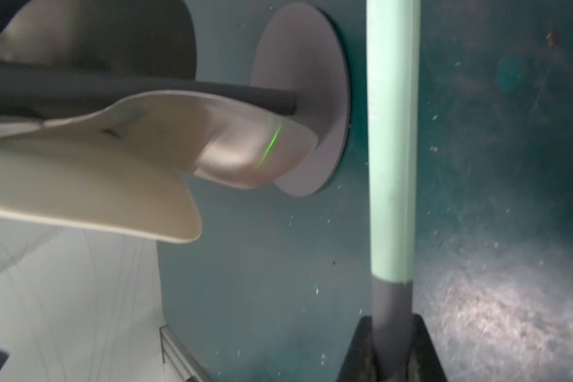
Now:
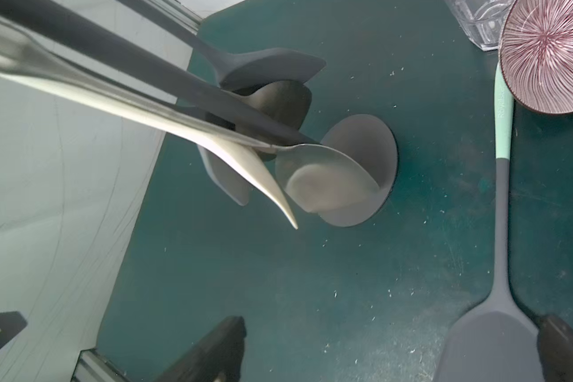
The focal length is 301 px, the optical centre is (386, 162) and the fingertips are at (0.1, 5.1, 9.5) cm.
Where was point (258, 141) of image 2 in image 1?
out of view
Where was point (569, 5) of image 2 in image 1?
out of view
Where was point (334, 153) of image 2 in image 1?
[196, 99]
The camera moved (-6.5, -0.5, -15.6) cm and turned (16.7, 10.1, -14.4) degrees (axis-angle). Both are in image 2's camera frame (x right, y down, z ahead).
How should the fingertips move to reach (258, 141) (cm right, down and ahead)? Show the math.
Match in image 1: out of view, so can't triangulate
Depth ≈ 25.7 cm
Right of the camera ≈ -11.1 cm
Down from the camera ≈ -1.7 cm
From the fingertips = (right, down, depth) − fingertips = (-11.1, -1.7, 25.7) − (0.1, 5.1, 9.5) = (-11.2, -6.8, 16.2) cm
If I closed now, would that point be between the fingertips? no
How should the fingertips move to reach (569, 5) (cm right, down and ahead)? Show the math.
Match in image 1: out of view, so can't triangulate
Depth ≈ 23.9 cm
Right of the camera ≈ 14.5 cm
Down from the camera ≈ -11.7 cm
From the fingertips = (right, down, depth) − fingertips = (14.5, -11.7, 23.9) − (0.1, 5.1, 9.5) = (14.4, -16.8, 14.4) cm
If I closed now, would that point be between the fingertips? no
